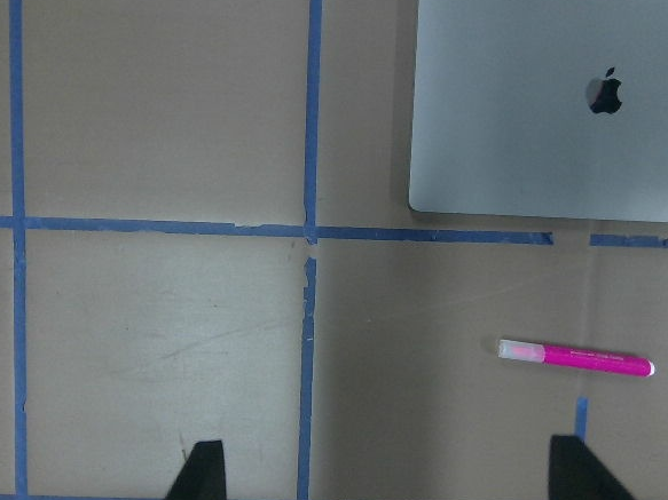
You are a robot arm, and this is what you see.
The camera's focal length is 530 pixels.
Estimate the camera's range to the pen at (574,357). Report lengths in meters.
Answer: It's about 0.449 metres away.
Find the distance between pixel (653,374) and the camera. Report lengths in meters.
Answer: Roughly 0.460 metres.
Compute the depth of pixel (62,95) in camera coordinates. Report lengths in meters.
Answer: I'd say 0.438 metres.
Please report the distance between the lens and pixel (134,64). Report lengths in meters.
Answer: It's 0.438 metres away.
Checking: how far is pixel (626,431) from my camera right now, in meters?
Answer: Close to 0.462 metres.
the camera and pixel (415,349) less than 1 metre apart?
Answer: Yep.
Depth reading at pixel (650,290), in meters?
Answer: It's roughly 0.455 metres from the lens.
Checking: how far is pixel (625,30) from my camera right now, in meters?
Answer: Pixel (625,30) sits about 0.435 metres away.
